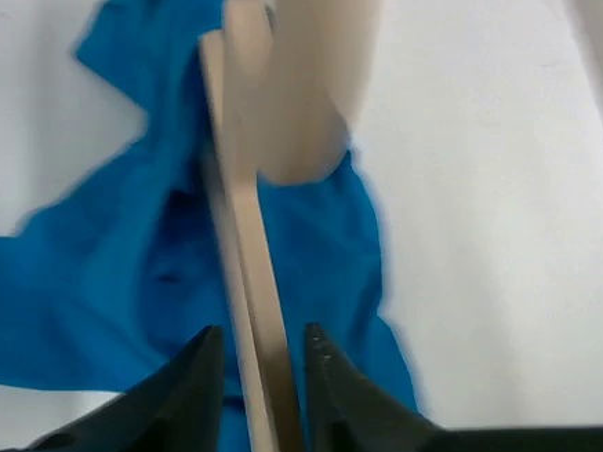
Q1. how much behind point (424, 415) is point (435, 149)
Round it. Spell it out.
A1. Ten centimetres

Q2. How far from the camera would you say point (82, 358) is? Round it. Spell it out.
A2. Thirty centimetres

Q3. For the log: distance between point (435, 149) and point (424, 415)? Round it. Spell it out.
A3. Twenty-three centimetres

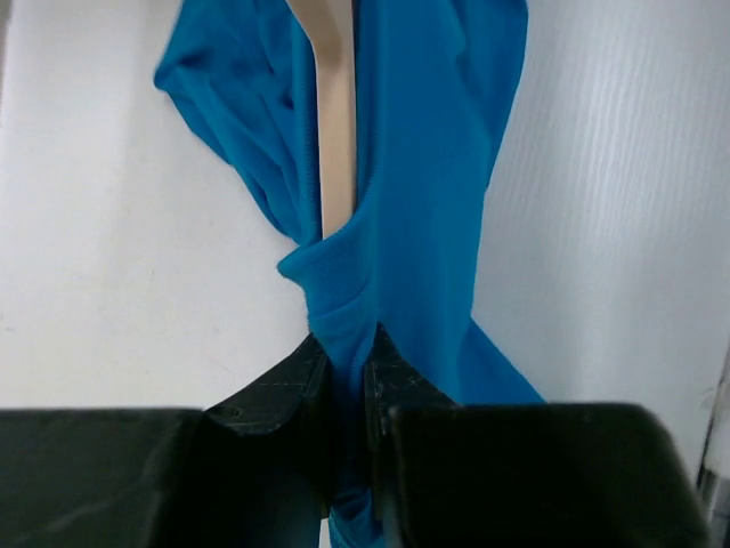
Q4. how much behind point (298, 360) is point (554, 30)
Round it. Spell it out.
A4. Sixteen centimetres

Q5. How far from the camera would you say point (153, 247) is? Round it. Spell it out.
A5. Forty centimetres

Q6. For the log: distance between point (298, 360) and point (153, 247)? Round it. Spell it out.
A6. Thirty-five centimetres

